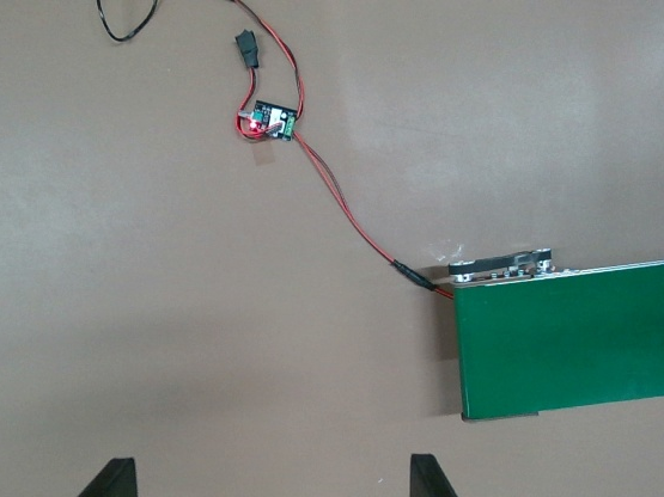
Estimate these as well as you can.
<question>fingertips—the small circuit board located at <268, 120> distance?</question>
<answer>44.7 centimeters</answer>
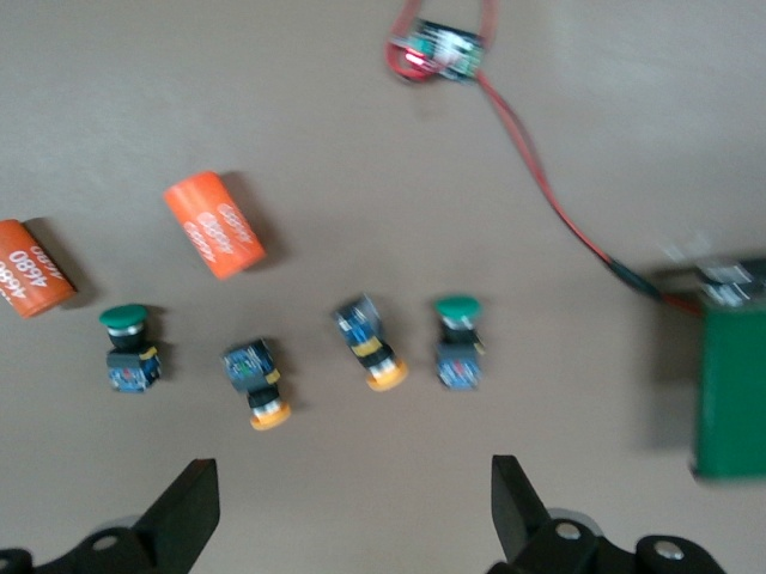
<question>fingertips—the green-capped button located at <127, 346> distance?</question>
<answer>34.8 centimeters</answer>
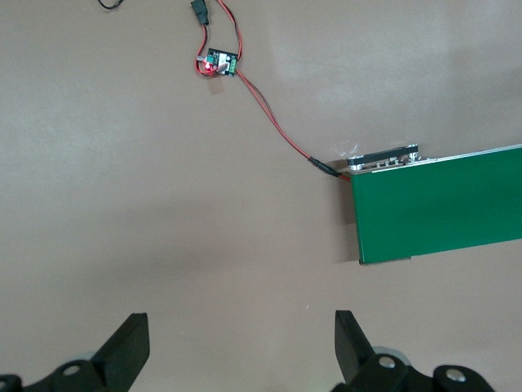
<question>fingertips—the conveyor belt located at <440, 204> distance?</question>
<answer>44.0 centimeters</answer>
